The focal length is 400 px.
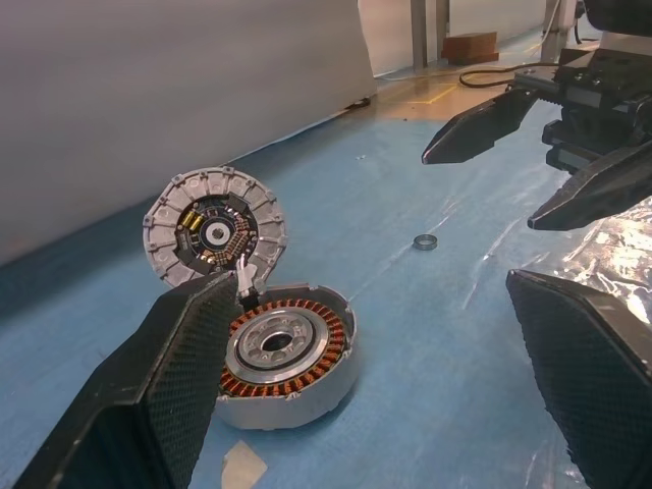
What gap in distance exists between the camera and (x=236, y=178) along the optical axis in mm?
278

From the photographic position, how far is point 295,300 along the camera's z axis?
10.20 inches

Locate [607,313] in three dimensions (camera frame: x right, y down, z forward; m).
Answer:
(0.051, 0.012, 0.071)

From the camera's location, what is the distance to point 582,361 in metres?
0.073

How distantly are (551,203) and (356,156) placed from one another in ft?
1.396

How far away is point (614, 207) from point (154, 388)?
0.602ft

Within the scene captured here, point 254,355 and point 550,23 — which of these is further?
point 550,23

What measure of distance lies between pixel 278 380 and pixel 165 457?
144 mm

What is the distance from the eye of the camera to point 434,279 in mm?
297

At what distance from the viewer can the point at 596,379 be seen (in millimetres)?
69

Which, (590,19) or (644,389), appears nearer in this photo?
(644,389)

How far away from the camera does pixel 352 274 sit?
32.2 cm

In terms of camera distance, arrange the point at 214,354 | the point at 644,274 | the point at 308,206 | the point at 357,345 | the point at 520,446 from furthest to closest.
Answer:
1. the point at 308,206
2. the point at 644,274
3. the point at 357,345
4. the point at 520,446
5. the point at 214,354

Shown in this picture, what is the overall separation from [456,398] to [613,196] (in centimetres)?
12.1

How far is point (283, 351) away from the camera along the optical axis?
216 mm

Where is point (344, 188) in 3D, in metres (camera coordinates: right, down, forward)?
(0.022, -0.069, 0.475)

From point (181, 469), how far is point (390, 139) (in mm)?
598

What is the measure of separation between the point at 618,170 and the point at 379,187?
307mm

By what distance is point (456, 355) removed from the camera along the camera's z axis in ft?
0.762

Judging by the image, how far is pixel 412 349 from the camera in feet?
0.792

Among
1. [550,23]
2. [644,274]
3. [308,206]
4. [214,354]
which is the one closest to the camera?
[214,354]

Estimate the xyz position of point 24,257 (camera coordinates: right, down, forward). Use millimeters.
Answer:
(-353, 11, 463)

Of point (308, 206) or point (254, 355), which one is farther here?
point (308, 206)
